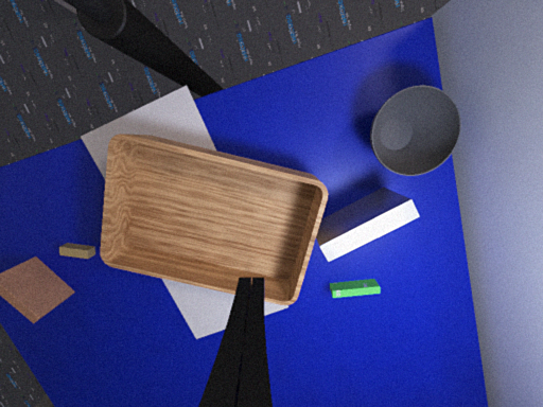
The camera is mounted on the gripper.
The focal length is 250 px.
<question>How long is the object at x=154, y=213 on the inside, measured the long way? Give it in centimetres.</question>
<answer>37.0</answer>
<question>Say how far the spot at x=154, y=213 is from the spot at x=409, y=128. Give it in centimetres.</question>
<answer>55.1</answer>
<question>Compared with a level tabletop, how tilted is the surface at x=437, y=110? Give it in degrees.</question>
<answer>64</answer>
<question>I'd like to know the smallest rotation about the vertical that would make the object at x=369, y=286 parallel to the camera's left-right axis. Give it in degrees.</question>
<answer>8</answer>
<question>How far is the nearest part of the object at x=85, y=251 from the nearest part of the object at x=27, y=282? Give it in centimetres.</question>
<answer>7.0</answer>
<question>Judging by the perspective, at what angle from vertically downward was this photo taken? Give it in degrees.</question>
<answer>14</answer>
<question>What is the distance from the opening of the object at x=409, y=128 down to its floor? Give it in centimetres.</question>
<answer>7.4</answer>
